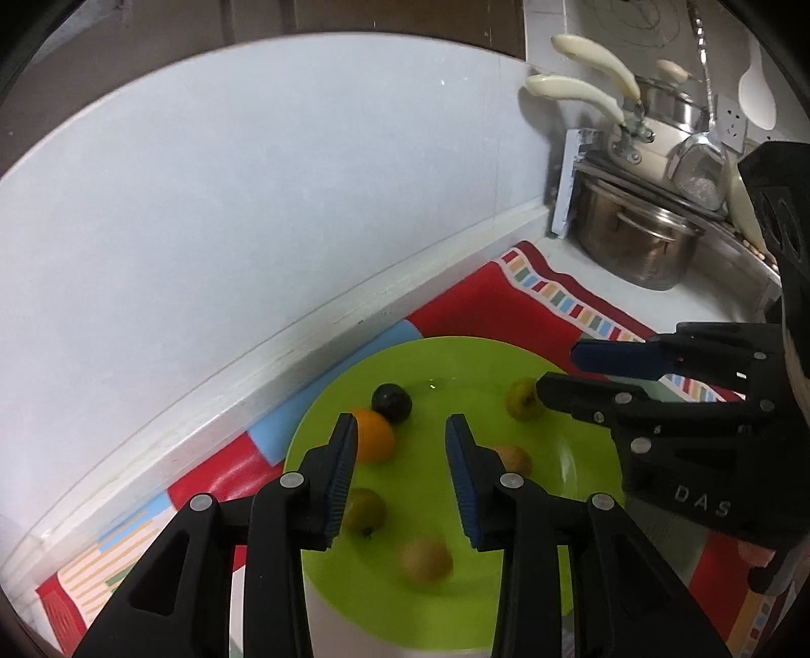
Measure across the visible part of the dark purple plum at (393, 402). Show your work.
Actual span ≈ 3.0 cm
Edge pixels: (375, 389), (409, 415)
Apparent span = sqrt((409 - 375)^2 + (415 - 389)^2) = 43 px
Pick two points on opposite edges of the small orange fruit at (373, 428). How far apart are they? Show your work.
Actual span ≈ 3.4 cm
Edge pixels: (371, 410), (377, 463)
Apparent span = sqrt((377 - 371)^2 + (463 - 410)^2) = 53 px
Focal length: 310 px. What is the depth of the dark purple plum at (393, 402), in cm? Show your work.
Depth = focal length * actual span / apparent span = 310 * 3.0 / 43 = 21.6 cm
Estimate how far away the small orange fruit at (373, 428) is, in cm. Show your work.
Depth = focal length * actual span / apparent span = 310 * 3.4 / 53 = 19.9 cm
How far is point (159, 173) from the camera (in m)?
0.098
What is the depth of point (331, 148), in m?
0.157
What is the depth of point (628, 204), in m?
0.260
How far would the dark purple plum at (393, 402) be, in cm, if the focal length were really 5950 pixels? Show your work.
Depth = focal length * actual span / apparent span = 5950 * 3.0 / 43 = 415.1 cm
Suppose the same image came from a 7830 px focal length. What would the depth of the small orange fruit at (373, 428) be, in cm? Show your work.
Depth = focal length * actual span / apparent span = 7830 * 3.4 / 53 = 502.3 cm
